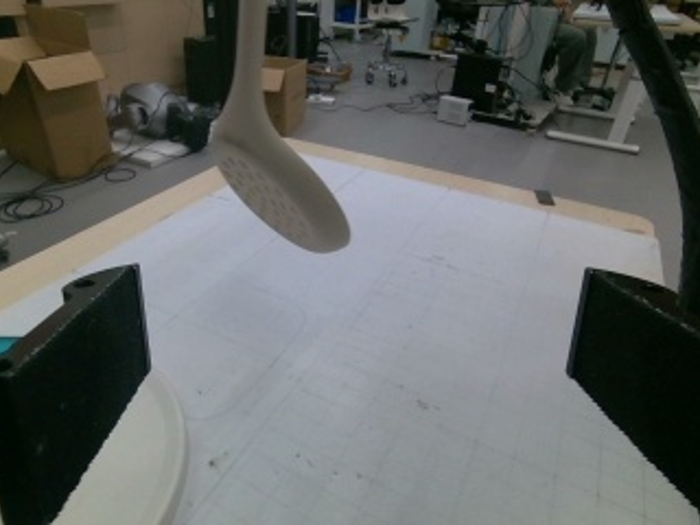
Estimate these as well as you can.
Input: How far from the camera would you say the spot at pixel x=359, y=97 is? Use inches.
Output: approximately 138.2 inches
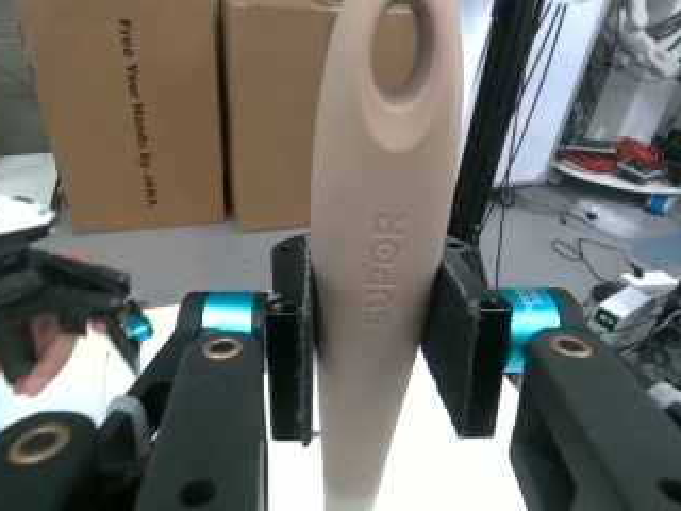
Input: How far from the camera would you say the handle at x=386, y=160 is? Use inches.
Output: approximately 3.1 inches
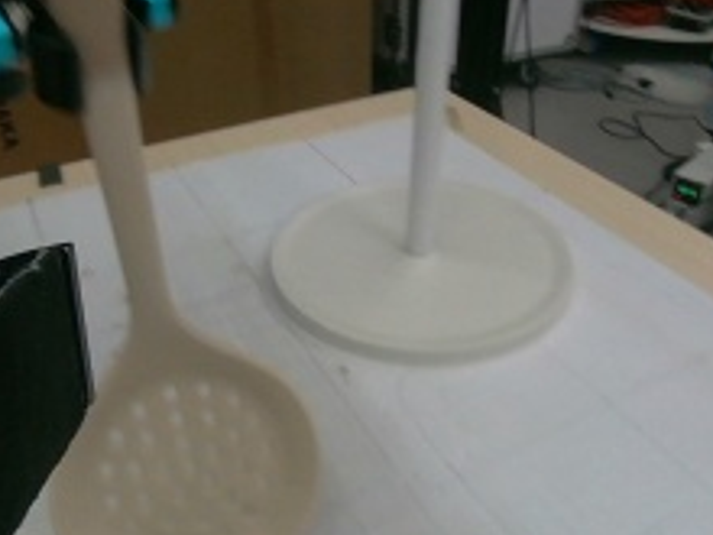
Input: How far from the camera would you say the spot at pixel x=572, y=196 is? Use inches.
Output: approximately 23.5 inches
